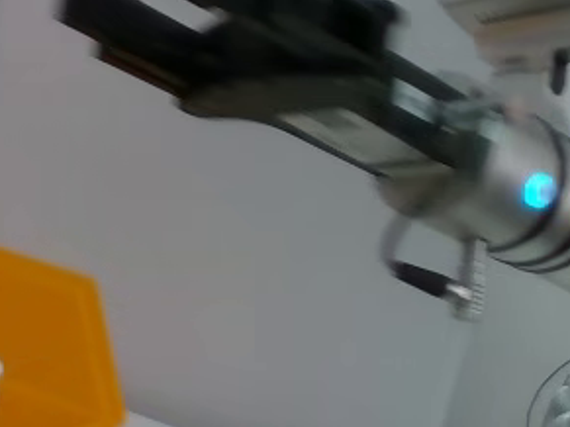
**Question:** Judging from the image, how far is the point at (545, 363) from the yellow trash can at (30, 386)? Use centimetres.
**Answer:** Approximately 215.0 cm

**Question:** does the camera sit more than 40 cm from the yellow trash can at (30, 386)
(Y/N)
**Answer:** Y

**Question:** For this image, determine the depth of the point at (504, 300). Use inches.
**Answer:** Approximately 103.5 in

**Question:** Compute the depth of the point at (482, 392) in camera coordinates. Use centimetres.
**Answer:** Approximately 263.2 cm

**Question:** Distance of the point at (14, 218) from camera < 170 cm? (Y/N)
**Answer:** Y

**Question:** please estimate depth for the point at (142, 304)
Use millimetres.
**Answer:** Approximately 877 mm

